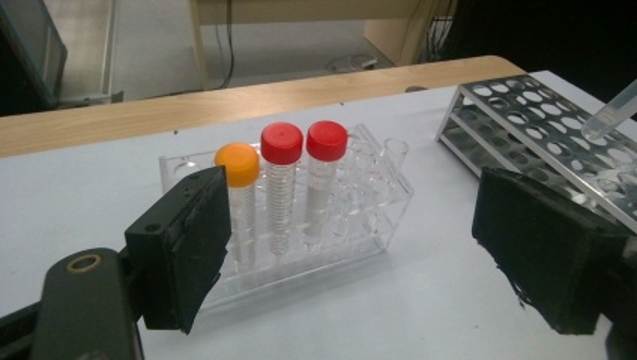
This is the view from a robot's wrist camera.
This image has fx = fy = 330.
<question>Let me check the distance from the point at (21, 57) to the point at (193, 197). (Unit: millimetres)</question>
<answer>1448 millimetres</answer>
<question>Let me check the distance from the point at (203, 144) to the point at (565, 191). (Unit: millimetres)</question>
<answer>332 millimetres</answer>
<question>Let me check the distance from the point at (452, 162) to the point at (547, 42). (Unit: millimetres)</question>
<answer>1053 millimetres</answer>
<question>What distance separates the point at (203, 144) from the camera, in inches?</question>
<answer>13.3 inches</answer>
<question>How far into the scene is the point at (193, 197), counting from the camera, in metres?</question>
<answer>0.078 metres</answer>
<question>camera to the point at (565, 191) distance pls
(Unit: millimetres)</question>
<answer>264 millimetres</answer>
